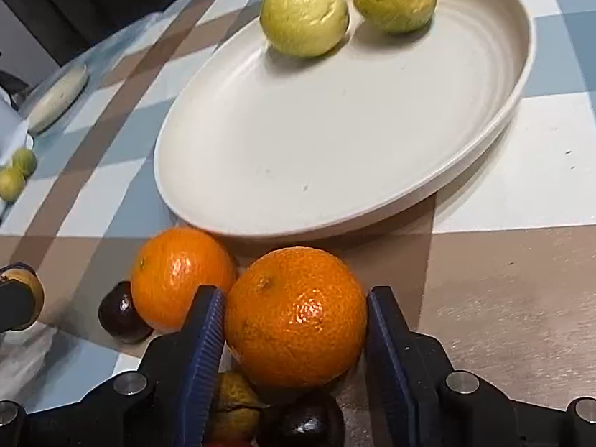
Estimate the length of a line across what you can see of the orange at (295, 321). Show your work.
Physical size ≈ 3.8 cm
Opposite edges: (295, 247), (295, 387)
Size in the image = 387 - 247 = 140 px
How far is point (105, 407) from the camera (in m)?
0.07
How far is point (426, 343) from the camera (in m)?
0.09
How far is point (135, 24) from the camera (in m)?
0.97
